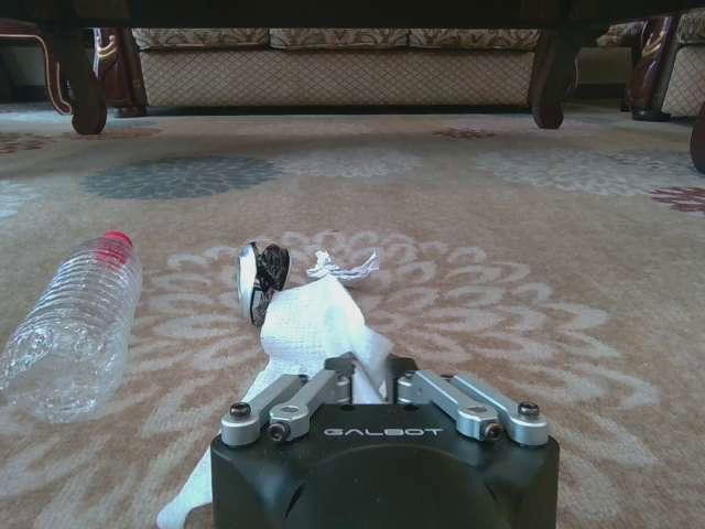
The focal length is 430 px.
Q: How much farther from the viewer is the spot at pixel column 108, row 34 than the spot at pixel column 325, row 220? (in cm) Answer in a sentence.
A: Compared with the spot at pixel column 325, row 220, the spot at pixel column 108, row 34 is farther from the lens by 107.8 cm.
Q: How much farther from the viewer is the spot at pixel column 20, row 144 than the spot at pixel column 553, row 406? (in cm) Answer in a sentence.
A: Compared with the spot at pixel column 553, row 406, the spot at pixel column 20, row 144 is farther from the lens by 89.5 cm.
Q: How much farther from the viewer is the spot at pixel column 334, row 244 than the spot at pixel column 628, row 390? (in cm) Answer in a sentence.
A: Compared with the spot at pixel column 628, row 390, the spot at pixel column 334, row 244 is farther from the lens by 22.9 cm.
Q: Please compute the straight-line distance between the spot at pixel column 108, row 34 and the spot at pixel column 628, row 390. (in cm) Answer in a sentence.
A: The spot at pixel column 108, row 34 and the spot at pixel column 628, row 390 are 202.4 cm apart.
Q: Under 80 cm from the camera, the spot at pixel column 655, row 313?
A: Yep
Q: Find the distance between the spot at pixel column 334, row 244 and the spot at pixel column 655, row 313. (in cm) Answer in a sentence.
A: The distance from the spot at pixel column 334, row 244 to the spot at pixel column 655, row 313 is 31.8 cm.
Q: Give me the direct distance from the spot at pixel column 20, row 144 to the spot at pixel column 553, row 406. (in cm) Answer in a sentence.
A: The distance from the spot at pixel column 20, row 144 to the spot at pixel column 553, row 406 is 141.4 cm.
